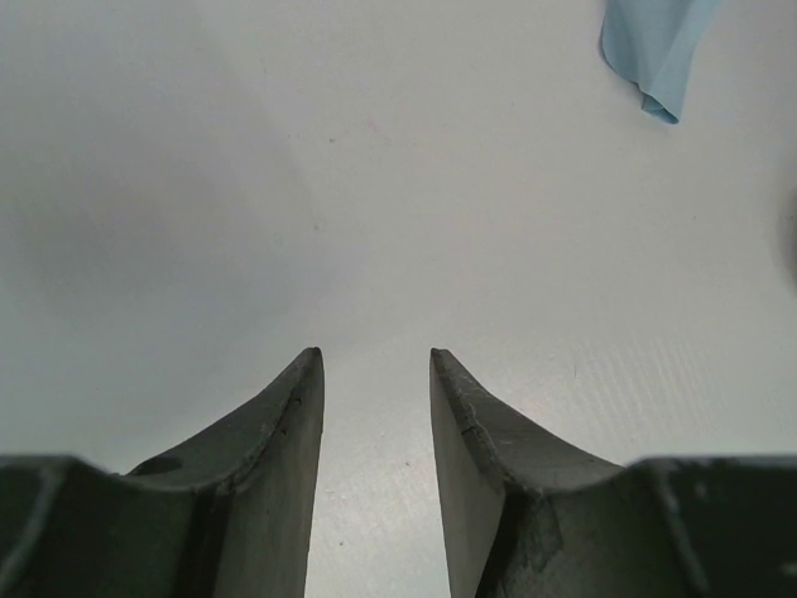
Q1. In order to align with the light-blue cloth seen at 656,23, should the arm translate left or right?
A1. Pretty sure it's right.

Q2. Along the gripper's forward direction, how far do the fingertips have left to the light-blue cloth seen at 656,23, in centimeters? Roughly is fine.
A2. I'd say 15 cm.

